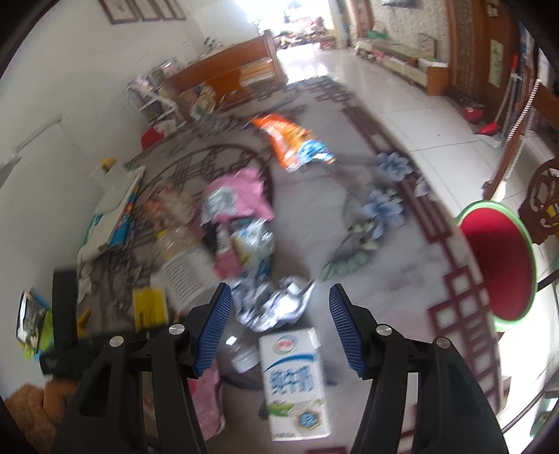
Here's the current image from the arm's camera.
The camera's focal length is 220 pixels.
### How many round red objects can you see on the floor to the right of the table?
One

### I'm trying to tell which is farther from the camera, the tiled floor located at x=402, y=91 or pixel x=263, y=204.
the tiled floor located at x=402, y=91

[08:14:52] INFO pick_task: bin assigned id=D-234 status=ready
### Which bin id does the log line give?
D-234

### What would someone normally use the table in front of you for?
Putting things on

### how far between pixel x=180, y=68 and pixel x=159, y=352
about 2034 millimetres

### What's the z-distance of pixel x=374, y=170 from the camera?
about 297 millimetres

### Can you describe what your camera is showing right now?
Black gripper fingers reach over a dark, flower-patterned tabletop scattered with packets and crumpled wrappers, with a pale tiled floor and a round red object to the right.

